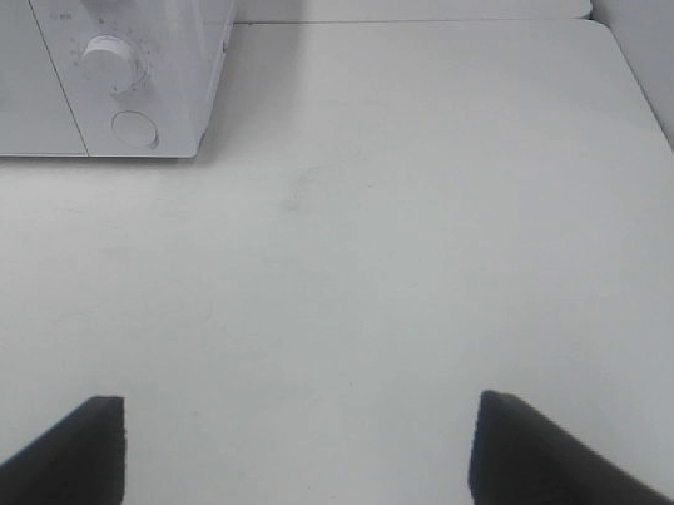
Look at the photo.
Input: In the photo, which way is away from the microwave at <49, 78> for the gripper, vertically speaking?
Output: Down
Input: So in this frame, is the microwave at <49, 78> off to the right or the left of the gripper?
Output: Left
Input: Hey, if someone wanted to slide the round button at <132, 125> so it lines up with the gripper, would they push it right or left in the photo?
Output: Right
